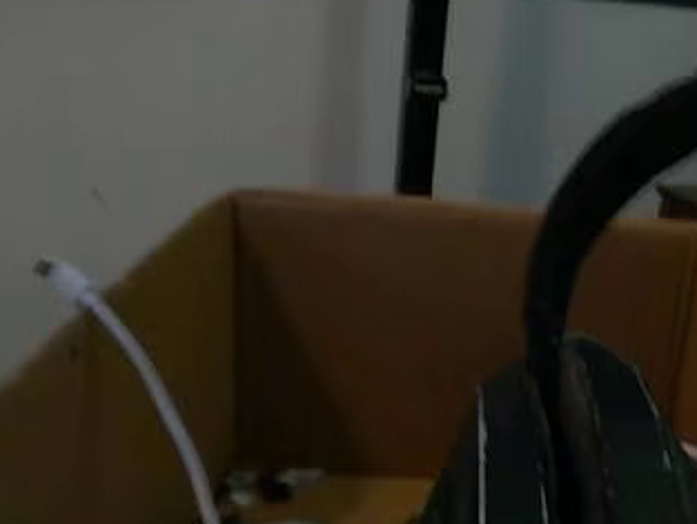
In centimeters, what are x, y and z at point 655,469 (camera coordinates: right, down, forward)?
(2.7, 1.8, 7.7)

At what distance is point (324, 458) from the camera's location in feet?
1.613

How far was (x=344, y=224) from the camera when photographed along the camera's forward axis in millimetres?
448

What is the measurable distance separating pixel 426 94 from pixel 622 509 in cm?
105.2

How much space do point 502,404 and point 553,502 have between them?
14 millimetres

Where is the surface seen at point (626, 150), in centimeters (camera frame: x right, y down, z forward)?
(2.8, -1.1, 8.8)

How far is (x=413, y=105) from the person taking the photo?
1.104 metres

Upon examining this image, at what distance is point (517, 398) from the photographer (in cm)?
9.0

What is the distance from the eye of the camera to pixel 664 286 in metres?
0.447

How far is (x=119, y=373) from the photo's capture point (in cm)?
32.3

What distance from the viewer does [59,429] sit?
290 mm

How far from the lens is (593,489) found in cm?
7.6

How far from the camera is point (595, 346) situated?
93 mm

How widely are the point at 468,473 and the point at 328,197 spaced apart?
369mm

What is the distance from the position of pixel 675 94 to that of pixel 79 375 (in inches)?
9.76

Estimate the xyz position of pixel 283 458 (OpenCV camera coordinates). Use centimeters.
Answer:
(-3.3, 10.4, 49.3)

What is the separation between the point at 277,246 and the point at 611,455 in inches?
15.09
